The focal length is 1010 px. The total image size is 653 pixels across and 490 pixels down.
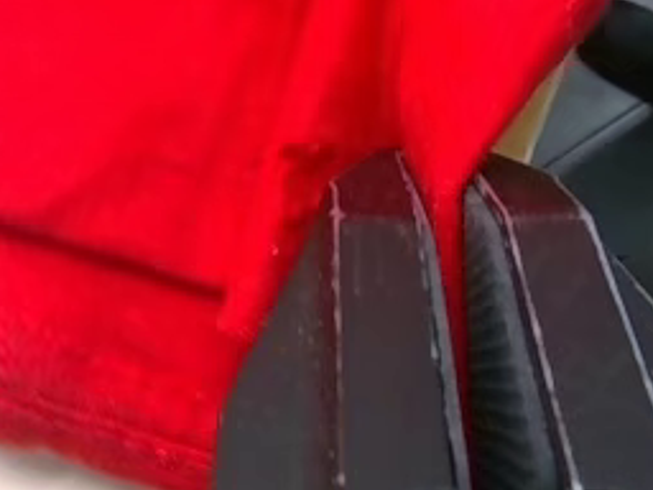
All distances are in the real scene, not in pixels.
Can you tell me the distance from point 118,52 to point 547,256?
5.7 cm

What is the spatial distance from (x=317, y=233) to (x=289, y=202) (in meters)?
0.023

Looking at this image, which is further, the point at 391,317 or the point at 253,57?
the point at 253,57

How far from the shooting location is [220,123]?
10.8cm

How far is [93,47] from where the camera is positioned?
110 millimetres

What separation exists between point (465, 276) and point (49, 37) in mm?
59

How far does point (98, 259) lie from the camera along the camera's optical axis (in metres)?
0.107

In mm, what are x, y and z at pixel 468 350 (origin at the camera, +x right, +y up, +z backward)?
(11, -8, -79)

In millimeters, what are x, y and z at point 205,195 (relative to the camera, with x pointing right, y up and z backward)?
(-13, 5, -107)

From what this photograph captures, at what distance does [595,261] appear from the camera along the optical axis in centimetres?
7.4

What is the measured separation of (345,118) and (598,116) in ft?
2.625

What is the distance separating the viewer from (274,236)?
99mm

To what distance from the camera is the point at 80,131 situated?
108mm

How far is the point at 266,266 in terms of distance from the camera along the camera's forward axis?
0.322 ft

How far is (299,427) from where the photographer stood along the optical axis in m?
0.065

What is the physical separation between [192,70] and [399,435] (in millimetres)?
56

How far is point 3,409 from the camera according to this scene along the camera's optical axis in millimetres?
101

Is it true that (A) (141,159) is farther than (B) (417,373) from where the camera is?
Yes

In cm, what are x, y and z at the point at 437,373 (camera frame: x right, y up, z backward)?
(0.7, -0.8, -6.8)
